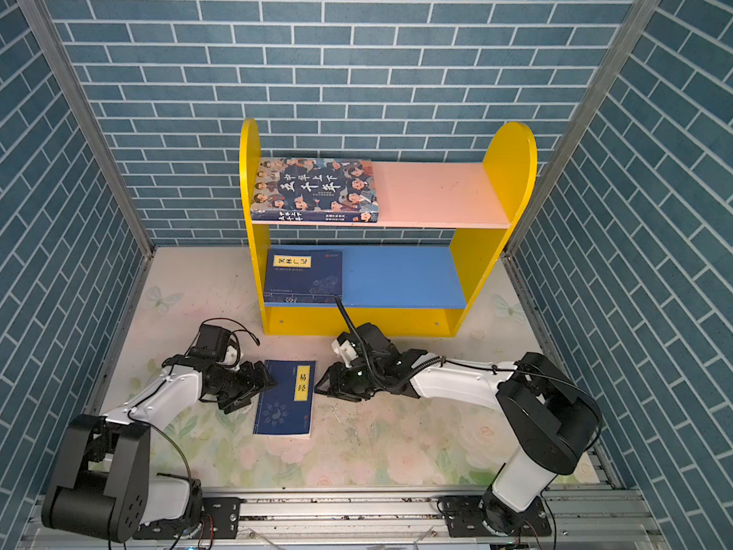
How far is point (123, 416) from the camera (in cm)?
47.5
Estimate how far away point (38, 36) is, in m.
0.79
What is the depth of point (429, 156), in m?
1.04
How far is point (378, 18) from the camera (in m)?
0.79
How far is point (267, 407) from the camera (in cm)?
89.4
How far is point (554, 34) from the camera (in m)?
0.82
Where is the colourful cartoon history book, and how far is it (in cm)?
(286, 189), 73.5 cm
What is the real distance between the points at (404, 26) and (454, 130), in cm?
29.2
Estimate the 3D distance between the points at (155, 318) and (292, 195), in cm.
60.3
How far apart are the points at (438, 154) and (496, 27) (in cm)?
30.3
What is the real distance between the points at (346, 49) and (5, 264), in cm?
80.4
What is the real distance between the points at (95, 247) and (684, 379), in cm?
130.9
